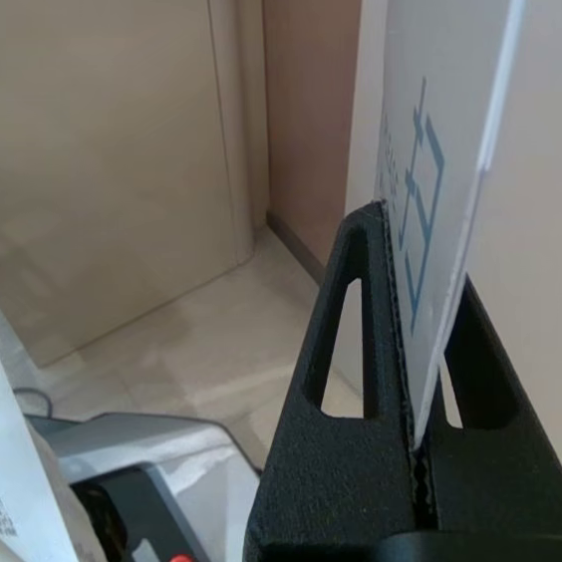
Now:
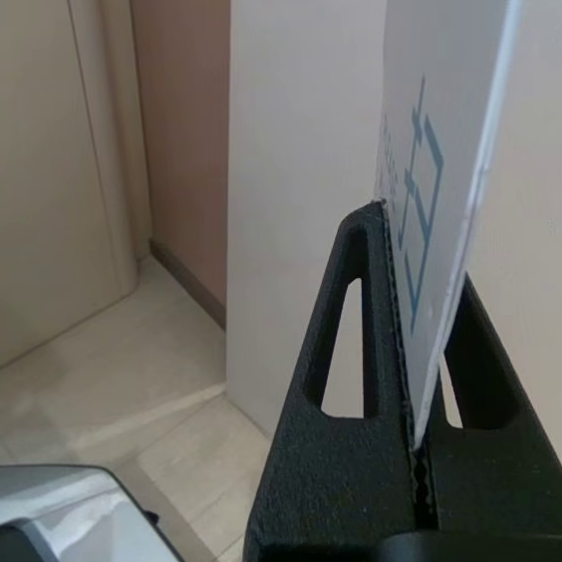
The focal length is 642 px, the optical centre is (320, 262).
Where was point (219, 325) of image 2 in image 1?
hidden
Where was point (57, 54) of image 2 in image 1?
[193, 33]
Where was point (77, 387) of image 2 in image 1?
[195, 345]
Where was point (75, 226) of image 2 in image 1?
[200, 196]
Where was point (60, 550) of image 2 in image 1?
[176, 492]
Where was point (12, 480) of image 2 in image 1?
[140, 426]
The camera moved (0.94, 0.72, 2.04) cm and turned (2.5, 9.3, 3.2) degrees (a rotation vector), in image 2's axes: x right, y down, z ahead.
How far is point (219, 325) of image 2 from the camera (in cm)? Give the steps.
Match in image 1: hidden, so can't triangulate
Depth by eye ≈ 107.4 cm
